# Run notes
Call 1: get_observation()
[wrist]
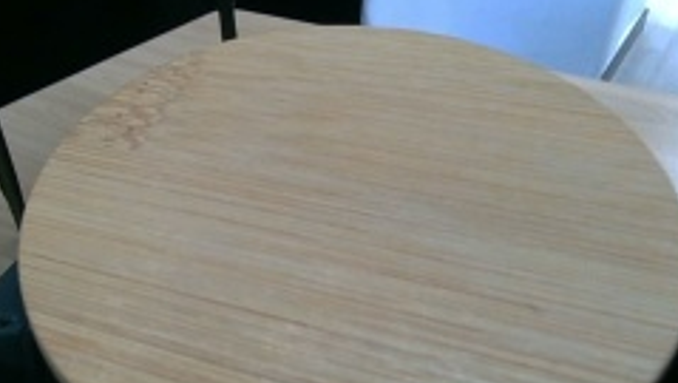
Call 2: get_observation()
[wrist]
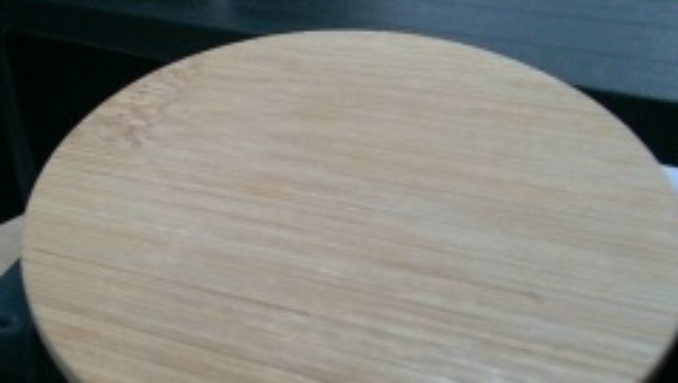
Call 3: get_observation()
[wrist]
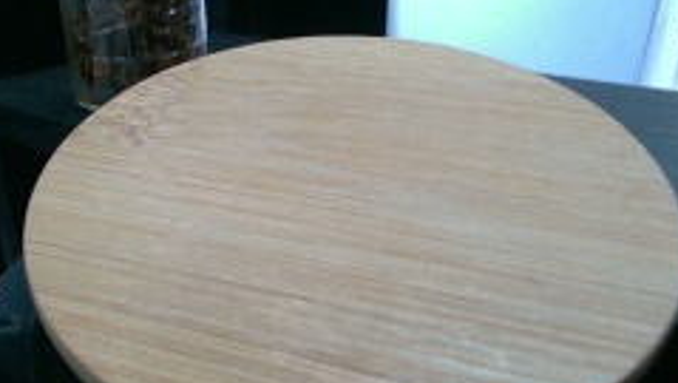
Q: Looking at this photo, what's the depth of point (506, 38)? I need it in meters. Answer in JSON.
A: {"result_m": 1.78}
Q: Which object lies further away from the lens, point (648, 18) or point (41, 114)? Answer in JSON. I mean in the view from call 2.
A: {"result": "point (41, 114)"}
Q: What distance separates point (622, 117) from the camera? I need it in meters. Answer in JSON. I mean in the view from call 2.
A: {"result_m": 0.16}
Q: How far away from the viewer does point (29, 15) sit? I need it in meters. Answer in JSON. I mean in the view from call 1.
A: {"result_m": 1.24}
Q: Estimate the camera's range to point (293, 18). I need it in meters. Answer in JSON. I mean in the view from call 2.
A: {"result_m": 0.22}
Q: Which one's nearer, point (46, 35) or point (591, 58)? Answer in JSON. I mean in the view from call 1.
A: {"result": "point (46, 35)"}
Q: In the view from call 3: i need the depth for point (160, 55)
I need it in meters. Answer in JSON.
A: {"result_m": 0.26}
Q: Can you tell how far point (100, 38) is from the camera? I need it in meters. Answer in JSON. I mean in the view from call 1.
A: {"result_m": 1.41}
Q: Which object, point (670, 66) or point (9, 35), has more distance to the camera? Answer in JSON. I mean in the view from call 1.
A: {"result": "point (670, 66)"}
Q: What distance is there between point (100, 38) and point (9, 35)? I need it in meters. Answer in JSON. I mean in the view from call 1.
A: {"result_m": 0.23}
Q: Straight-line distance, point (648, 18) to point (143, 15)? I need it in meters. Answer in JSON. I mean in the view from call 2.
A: {"result_m": 0.18}
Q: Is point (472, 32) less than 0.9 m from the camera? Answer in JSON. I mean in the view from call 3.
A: {"result": false}
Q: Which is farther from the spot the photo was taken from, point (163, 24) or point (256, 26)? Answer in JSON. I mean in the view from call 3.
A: {"result": "point (256, 26)"}
